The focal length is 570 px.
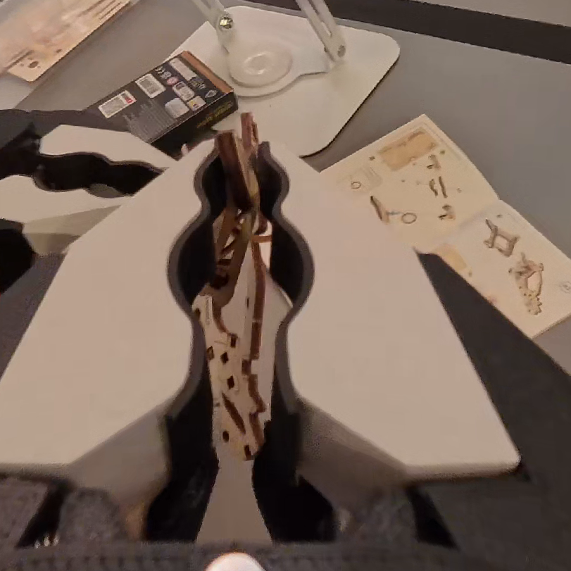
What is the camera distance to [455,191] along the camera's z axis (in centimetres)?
40.3

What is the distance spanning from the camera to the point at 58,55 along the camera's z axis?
1.957ft

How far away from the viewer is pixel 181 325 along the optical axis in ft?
0.266

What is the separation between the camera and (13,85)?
0.589 m

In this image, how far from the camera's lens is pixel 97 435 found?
6.8cm

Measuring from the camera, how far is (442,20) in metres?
0.513

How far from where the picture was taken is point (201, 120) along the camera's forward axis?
48.0cm

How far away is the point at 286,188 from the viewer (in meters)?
0.111
